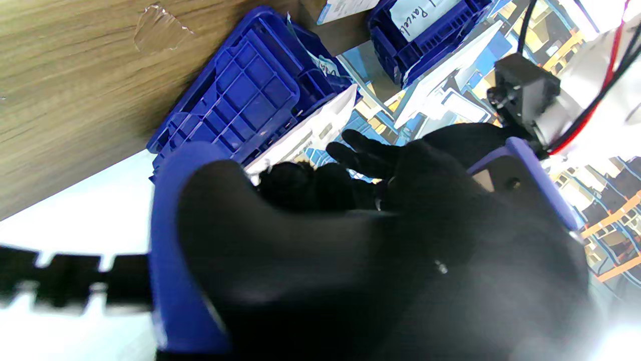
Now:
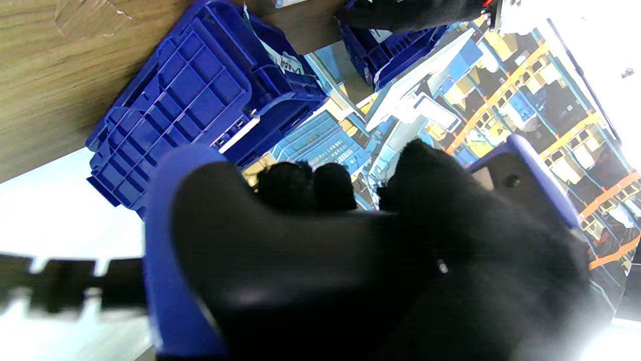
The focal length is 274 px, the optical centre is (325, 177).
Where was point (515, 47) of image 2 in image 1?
[546, 38]
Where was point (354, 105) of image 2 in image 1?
[382, 103]
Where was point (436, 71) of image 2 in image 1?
[464, 66]
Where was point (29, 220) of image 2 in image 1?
[98, 216]
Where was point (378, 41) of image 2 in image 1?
[409, 40]
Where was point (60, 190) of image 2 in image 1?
[123, 189]
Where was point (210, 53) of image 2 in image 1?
[263, 61]
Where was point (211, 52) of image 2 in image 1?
[264, 60]
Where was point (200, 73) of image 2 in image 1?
[253, 79]
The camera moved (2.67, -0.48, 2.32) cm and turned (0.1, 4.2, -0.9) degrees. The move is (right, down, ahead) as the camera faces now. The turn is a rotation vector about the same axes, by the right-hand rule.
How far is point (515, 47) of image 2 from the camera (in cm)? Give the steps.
Same point in image 1: (546, 38)
Lens distortion: small
Corrected for the turn = (546, 38) rotated by (-0.1, -4.2, 0.9) degrees = (516, 49)
Parallax in y = 49 - 47 = 2 px, too small to triangulate
Estimated depth: about 103.8 cm
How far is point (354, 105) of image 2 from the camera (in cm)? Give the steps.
Same point in image 1: (382, 103)
Lens distortion: small
Corrected for the turn = (382, 103) rotated by (-0.1, -4.2, 0.9) degrees = (362, 105)
Parallax in x = 362 - 354 = 8 px, too small to triangulate
Estimated depth: about 72.1 cm
